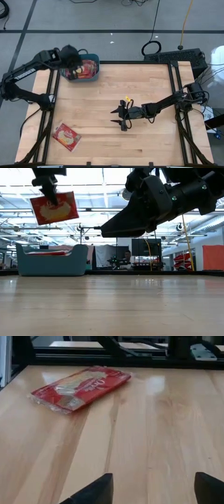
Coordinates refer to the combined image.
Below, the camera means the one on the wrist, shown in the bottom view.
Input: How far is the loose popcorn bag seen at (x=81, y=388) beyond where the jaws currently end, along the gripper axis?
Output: about 265 mm
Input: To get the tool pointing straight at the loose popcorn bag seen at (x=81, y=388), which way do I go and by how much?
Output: 103 mm left and 30 mm up
